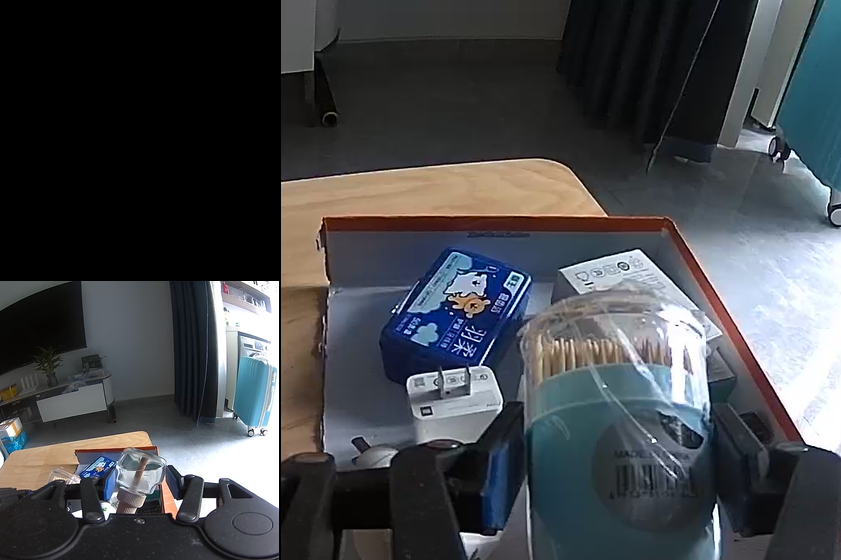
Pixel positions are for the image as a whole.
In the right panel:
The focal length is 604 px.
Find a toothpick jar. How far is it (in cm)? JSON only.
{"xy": [619, 441], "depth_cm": 11.6}
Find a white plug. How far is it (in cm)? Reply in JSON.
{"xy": [454, 404], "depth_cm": 24.5}
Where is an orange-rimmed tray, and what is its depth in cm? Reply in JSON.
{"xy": [707, 287], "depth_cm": 35.9}
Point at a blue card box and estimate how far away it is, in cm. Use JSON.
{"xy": [457, 323], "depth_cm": 30.6}
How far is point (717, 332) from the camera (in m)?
0.311
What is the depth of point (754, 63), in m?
1.355
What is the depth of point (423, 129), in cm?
128.9
